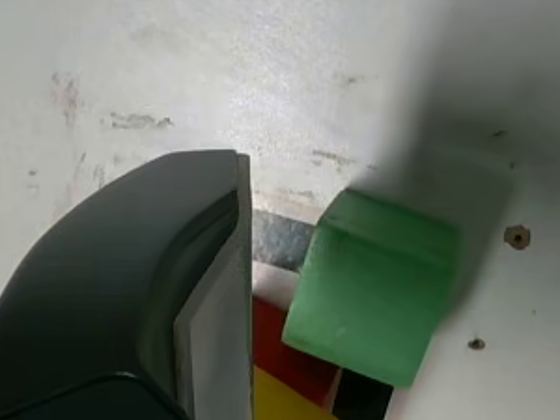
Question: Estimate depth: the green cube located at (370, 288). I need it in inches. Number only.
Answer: 7.9

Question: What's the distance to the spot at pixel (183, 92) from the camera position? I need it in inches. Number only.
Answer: 9.5

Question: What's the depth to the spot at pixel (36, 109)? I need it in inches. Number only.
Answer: 10.1

